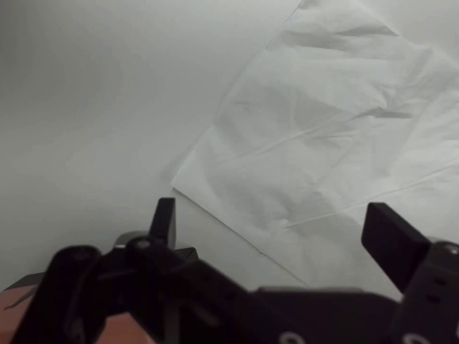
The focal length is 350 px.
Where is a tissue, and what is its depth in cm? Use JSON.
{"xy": [328, 138], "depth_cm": 30.9}
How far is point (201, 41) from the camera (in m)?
0.32
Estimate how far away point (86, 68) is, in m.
0.36
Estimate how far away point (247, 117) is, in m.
0.33
